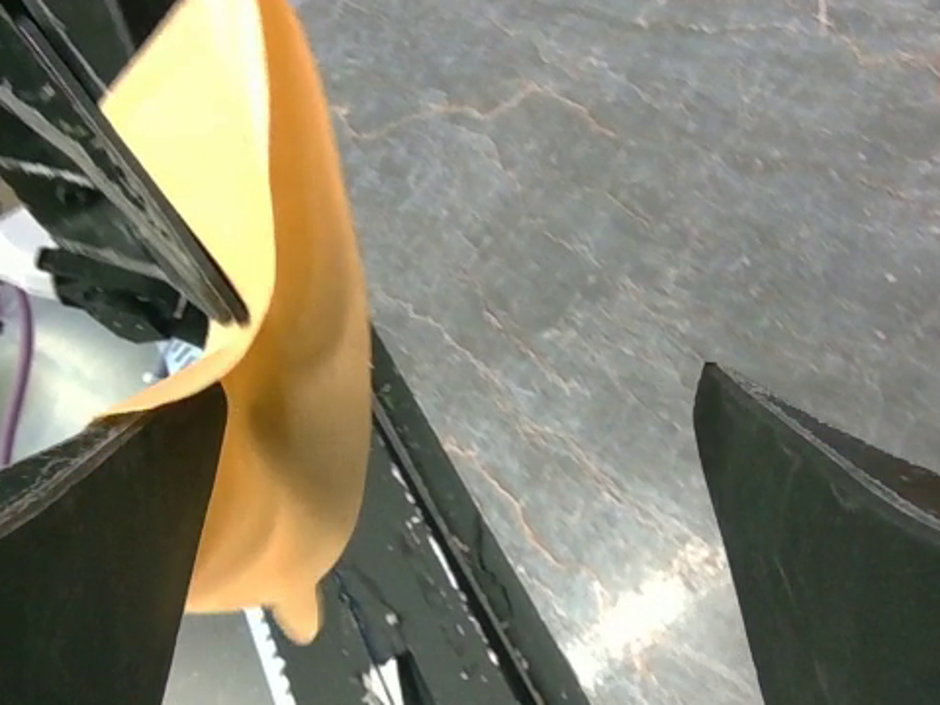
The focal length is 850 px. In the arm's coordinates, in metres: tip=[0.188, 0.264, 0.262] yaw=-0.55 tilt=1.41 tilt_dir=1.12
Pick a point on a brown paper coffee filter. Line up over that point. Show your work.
Brown paper coffee filter: pixel (214, 108)
Going straight down, the gripper lands at: (794, 578)
Offset right in the picture ≈ -0.004 m
Offset up in the picture ≈ 0.024 m
Picture right, in the arm's axes = (cos(yaw), sin(yaw)) = (cos(-0.55), sin(-0.55)) = (0.853, -0.523)
Picture up, in the arm's axes = (-sin(yaw), cos(yaw)) = (0.523, 0.853)
Move = offset right · picture right + offset up · picture up = -0.004 · (0.853, -0.523) + 0.024 · (0.523, 0.853) = (0.009, 0.023) m
New position = tip + move = (0.188, 0.264) + (0.009, 0.023) = (0.197, 0.287) m
Length of the move = √(0.009² + 0.023²) = 0.025 m
Lined up already (within 0.02 m)? 0.025 ≥ 0.02, so no
